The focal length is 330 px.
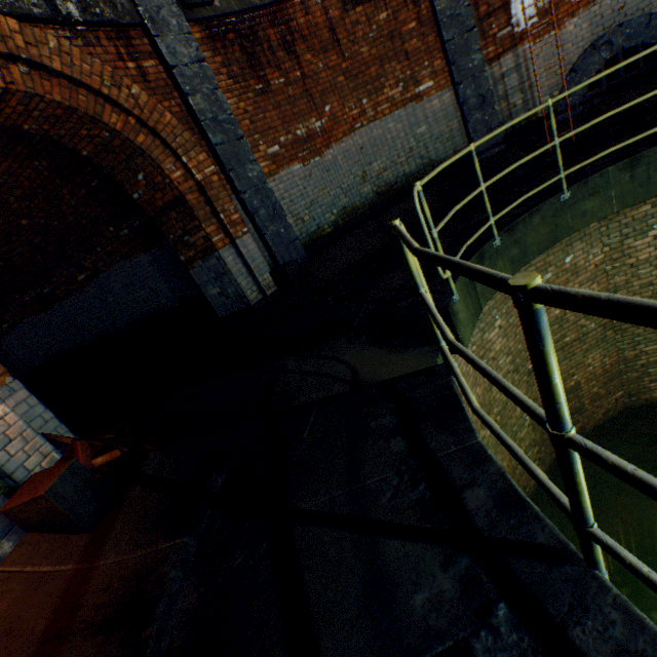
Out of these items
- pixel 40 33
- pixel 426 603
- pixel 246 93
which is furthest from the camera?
pixel 246 93

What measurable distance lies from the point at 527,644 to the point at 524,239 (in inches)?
191

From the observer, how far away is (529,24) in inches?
265

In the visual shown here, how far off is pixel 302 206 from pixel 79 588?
20.5 feet

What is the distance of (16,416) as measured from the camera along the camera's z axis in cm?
274

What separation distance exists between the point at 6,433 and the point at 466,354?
3.48 metres

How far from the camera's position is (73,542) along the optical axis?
2.39 m

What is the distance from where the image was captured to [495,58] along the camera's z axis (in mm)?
7008

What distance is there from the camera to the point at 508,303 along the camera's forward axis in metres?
5.31

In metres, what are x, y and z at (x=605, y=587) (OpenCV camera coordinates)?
(0.99, 0.93, 1.18)

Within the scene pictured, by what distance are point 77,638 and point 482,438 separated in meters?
4.88

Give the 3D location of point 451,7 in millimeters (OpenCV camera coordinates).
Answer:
(2433, -6363, 6516)

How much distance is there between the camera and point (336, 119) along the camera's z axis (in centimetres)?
680

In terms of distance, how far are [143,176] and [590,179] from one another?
671cm

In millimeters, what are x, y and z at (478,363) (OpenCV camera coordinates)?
(636, 150, 1390)

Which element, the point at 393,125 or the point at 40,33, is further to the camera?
the point at 393,125

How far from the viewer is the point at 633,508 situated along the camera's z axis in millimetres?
8180

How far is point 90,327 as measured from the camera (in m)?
9.05

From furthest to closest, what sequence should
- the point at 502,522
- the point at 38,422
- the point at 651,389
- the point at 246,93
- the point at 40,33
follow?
the point at 651,389 > the point at 246,93 > the point at 40,33 > the point at 38,422 > the point at 502,522

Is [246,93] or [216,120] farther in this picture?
[246,93]

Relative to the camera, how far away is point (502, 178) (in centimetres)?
669

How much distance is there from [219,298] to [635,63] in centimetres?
952

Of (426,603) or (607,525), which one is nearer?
(426,603)
